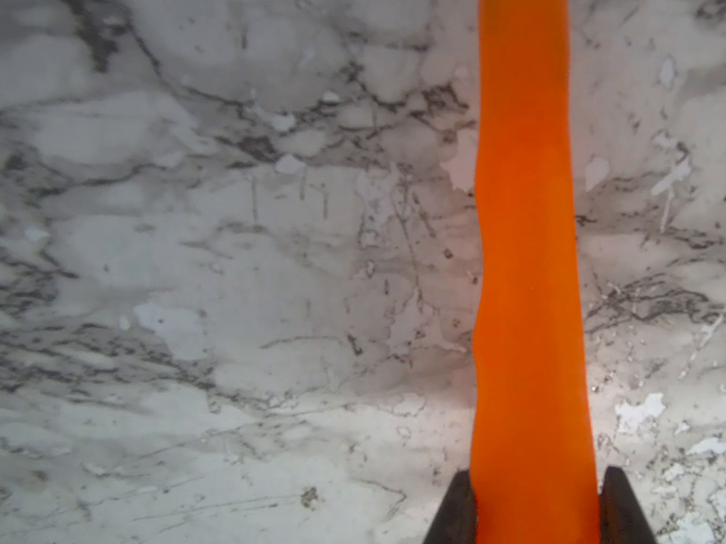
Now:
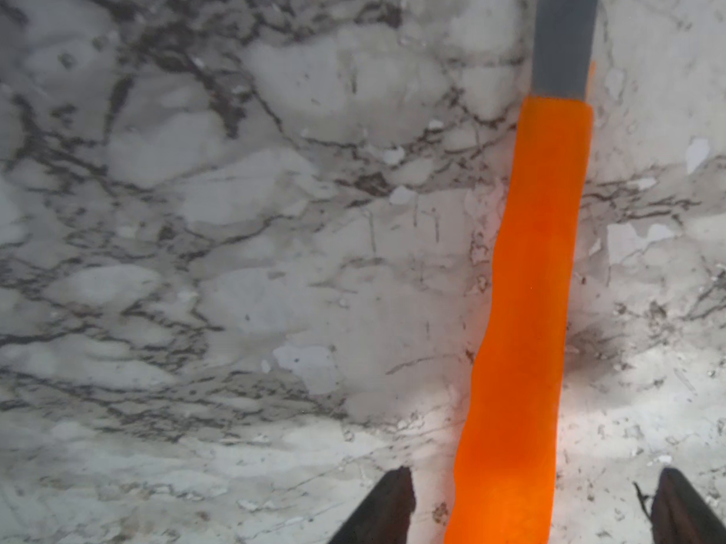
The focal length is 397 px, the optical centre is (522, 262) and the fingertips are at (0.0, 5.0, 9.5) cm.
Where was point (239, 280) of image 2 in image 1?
[100, 226]
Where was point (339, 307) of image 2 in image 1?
[212, 271]
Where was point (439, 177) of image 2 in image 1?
[331, 152]
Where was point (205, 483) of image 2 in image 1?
[45, 440]
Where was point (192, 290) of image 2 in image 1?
[42, 230]
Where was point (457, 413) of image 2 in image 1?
[335, 397]
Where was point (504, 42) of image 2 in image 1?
[409, 26]
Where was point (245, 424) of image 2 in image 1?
[97, 382]
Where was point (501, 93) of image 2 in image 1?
[403, 78]
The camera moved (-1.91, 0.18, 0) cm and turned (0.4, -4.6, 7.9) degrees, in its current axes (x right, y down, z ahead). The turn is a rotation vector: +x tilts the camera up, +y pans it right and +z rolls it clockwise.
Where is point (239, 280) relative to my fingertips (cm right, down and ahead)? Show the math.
Match in image 1: (100, 226)
Lens distortion: small
Corrected for the turn = (100, 226) rotated by (-0.4, 4.6, -7.9) degrees = (162, 283)
Parallax in x = 162 - 239 = -77 px
Pixels from centre = 162 - 522 = -360 px
Depth = (focal length * move right - pixels from centre * move ahead) / parallax = (397 * (-1.91) - (-360) * 0) / (-77) = (-758.27 - 0) / (-77) = -758.27 / (-77) = 9.8 cm
Right of the camera = (x - centre x) * depth / focal length = (239 - 522) * 9.8 / 397 = -7.0 cm
Down from the camera = (y - centre y) * depth / focal length = (280 - 262) * 9.8 / 397 = 0.4 cm
Offset = (right, down, depth) - fingertips = (-7.0, 0.4, 9.8) - (0.0, 5.0, 9.5) = (-7.0, -4.6, 0.3) cm
If I closed now, would that point be between the fingertips? no
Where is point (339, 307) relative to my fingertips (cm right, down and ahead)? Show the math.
Match in image 1: (212, 271)
Lens distortion: small
Corrected for the turn = (212, 271) rotated by (-0.4, 4.6, -7.9) degrees = (264, 311)
Parallax in x = 264 - 339 = -75 px
Pixels from centre = 264 - 522 = -258 px
Depth = (focal length * move right - pixels from centre * move ahead) / parallax = (397 * (-1.91) - (-258) * 0) / (-75) = (-758.27 - 0) / (-75) = -758.27 / (-75) = 10.1 cm
Right of the camera = (x - centre x) * depth / focal length = (339 - 522) * 10.1 / 397 = -4.7 cm
Down from the camera = (y - centre y) * depth / focal length = (307 - 262) * 10.1 / 397 = 1.1 cm
Offset = (right, down, depth) - fingertips = (-4.7, 1.1, 10.1) - (0.0, 5.0, 9.5) = (-4.7, -3.9, 0.6) cm
If I closed now, would that point be between the fingertips? no
